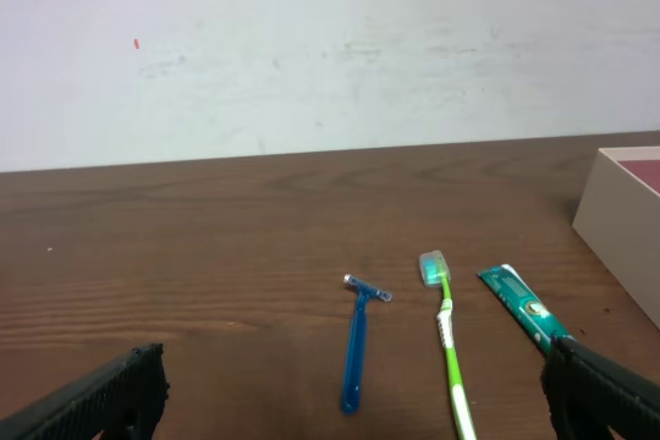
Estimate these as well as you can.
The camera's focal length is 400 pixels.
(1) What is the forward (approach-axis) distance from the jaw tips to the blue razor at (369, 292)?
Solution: 21.5 cm.
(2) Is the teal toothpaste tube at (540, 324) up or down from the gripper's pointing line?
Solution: Down.
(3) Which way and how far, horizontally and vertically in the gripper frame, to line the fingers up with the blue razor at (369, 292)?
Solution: 2.1 cm to the right, 13.8 cm down.
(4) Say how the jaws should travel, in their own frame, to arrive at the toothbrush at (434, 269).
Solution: 8.0 cm to the right, 12.5 cm down, 23.2 cm forward.
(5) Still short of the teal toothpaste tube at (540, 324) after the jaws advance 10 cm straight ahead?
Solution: Yes.
